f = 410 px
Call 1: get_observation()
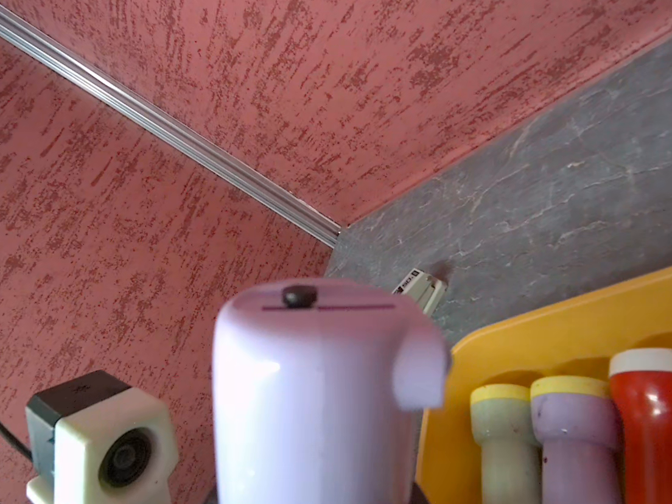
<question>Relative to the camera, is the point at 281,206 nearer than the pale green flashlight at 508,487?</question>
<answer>No.</answer>
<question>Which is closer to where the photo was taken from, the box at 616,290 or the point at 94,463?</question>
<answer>The point at 94,463.</answer>
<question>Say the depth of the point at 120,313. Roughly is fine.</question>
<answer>Around 27 inches.</answer>
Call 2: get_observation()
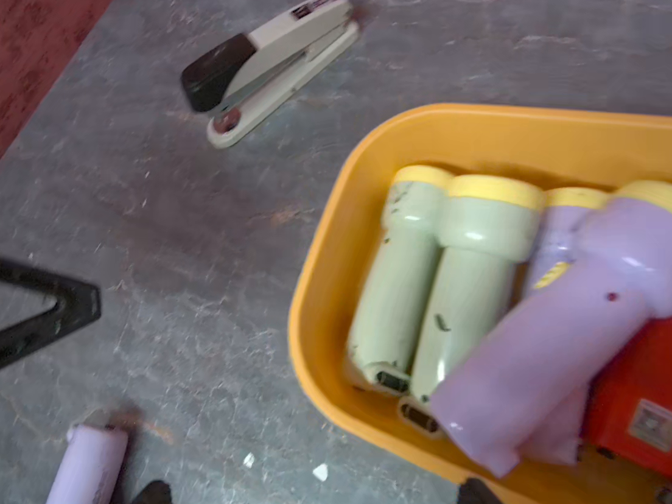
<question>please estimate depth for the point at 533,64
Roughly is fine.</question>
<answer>Around 12 inches.</answer>
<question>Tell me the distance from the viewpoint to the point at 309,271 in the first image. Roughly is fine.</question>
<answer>Around 34 inches.</answer>
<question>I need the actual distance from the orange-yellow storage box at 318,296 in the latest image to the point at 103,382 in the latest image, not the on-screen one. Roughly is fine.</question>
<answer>Around 8 inches.</answer>
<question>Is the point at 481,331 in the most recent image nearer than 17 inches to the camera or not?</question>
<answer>Yes.</answer>
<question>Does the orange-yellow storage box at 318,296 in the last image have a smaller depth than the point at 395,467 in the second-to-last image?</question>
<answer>No.</answer>
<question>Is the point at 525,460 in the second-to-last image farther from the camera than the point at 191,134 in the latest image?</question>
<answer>No.</answer>
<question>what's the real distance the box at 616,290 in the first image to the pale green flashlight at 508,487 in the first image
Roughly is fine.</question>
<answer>Around 5 inches.</answer>
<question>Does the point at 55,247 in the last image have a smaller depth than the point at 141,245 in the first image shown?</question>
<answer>Yes.</answer>
